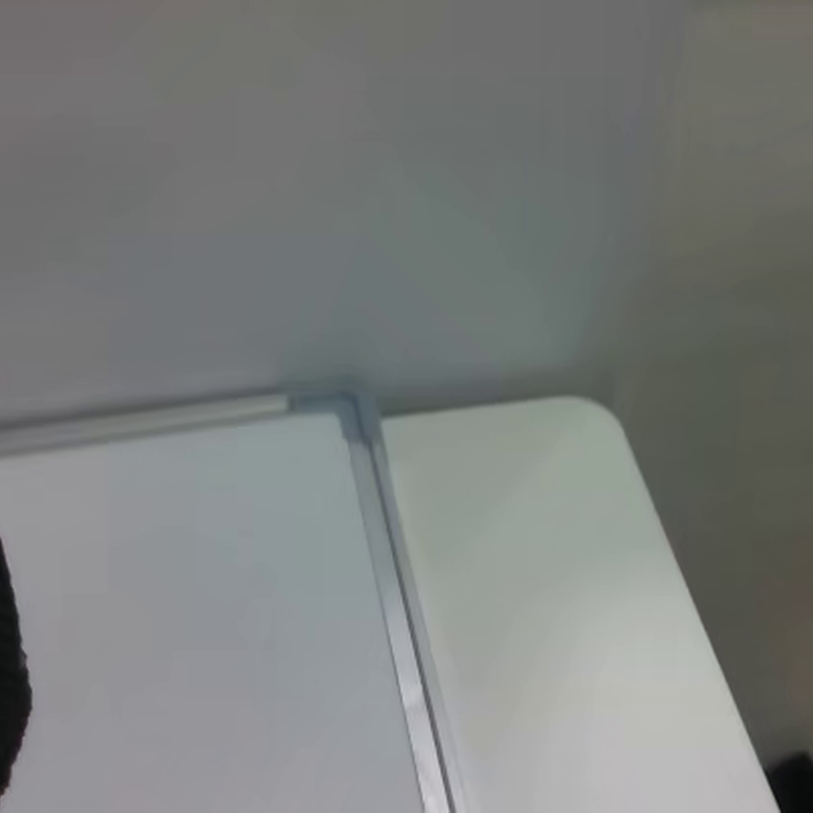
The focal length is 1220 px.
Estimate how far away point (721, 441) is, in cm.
84.9
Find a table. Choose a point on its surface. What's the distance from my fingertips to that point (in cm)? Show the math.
Where the fingertips would meet: at (524, 636), depth ≈ 12.0 cm
Table: at (536, 610), depth ≈ 59.5 cm
Ahead = object depth - fingertip depth = 59.5 - 12.0 = 47.5 cm
Right of the fingertips ≈ 1.5 cm
Down from the fingertips ≈ 10.6 cm
Distance = sqrt(ahead^2 + right^2 + down^2) = sqrt(47.5^2 + 1.5^2 + 10.6^2) = 48.7 cm
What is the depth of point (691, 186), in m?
0.672
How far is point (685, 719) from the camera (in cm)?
55.4
